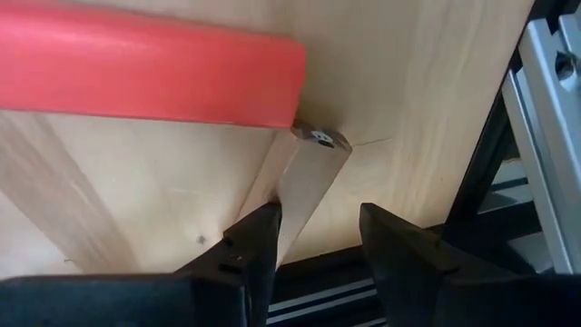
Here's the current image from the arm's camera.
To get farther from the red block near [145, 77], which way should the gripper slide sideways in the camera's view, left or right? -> right
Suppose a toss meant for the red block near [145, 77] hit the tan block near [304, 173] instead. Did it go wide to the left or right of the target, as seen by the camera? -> right
